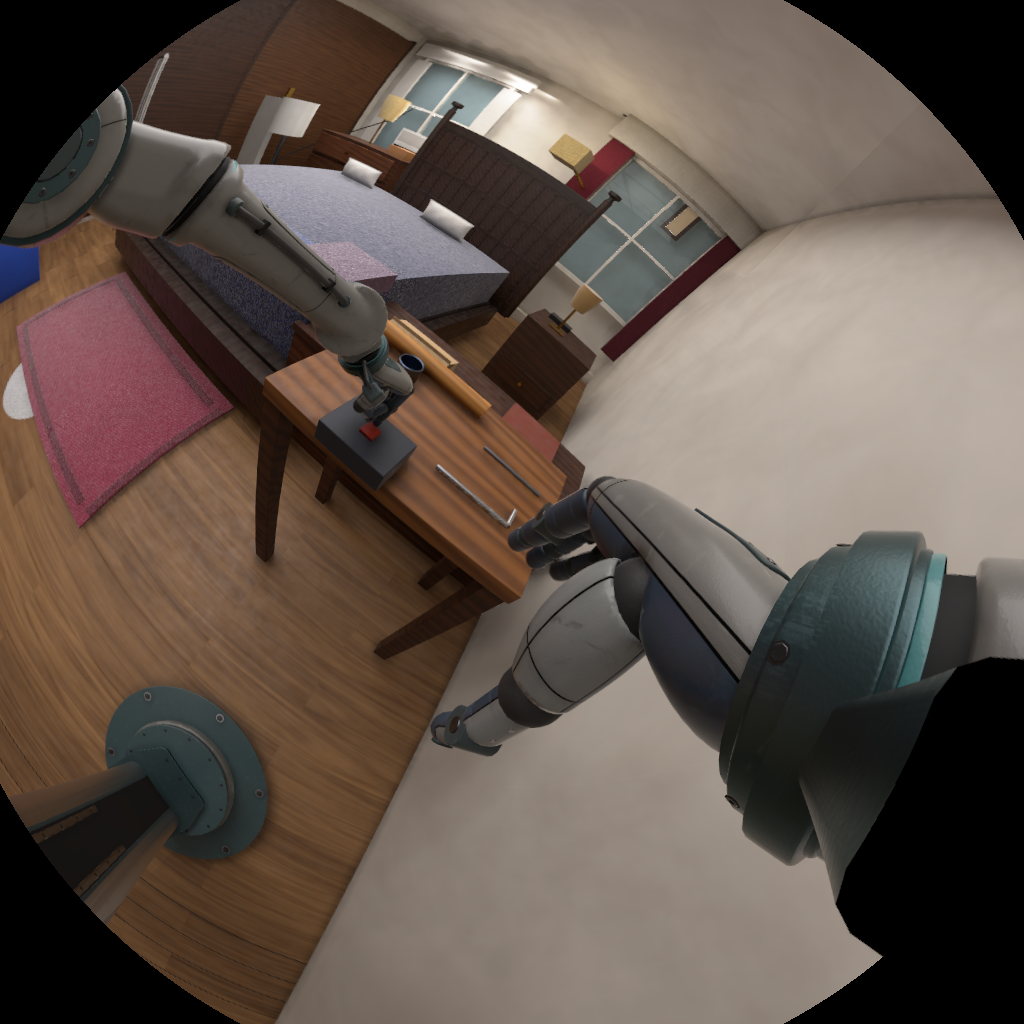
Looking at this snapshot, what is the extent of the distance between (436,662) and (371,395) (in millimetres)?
1127

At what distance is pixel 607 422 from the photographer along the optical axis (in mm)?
1949

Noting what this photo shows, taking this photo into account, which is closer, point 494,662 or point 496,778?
point 496,778

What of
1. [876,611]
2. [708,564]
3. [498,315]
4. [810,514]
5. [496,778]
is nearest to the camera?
[876,611]

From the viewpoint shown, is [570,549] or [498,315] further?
[498,315]

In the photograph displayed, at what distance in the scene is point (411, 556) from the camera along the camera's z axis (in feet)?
4.538

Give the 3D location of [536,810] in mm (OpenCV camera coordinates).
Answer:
(45, 545, 473)

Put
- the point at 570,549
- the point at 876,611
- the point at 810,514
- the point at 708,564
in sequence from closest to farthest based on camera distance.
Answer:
the point at 876,611 < the point at 708,564 < the point at 570,549 < the point at 810,514

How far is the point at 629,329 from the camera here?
312.7 cm

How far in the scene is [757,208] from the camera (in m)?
1.656

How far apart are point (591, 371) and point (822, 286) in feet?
10.482

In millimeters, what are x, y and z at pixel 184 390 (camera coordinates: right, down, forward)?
(-1414, -525, 969)

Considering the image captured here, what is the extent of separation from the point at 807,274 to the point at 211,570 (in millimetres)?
2600

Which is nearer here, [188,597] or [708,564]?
[708,564]

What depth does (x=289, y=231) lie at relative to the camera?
163 mm

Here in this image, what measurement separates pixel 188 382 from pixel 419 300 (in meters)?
1.211

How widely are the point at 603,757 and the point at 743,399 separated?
3.301ft

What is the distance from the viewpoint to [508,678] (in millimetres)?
98

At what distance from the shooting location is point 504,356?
233.0 centimetres

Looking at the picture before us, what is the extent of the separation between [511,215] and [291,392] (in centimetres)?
266.6

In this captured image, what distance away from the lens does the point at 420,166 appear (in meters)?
1.867

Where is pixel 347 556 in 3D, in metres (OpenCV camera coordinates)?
(-0.617, 0.167, 1.206)

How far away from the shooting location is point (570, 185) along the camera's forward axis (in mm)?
2328
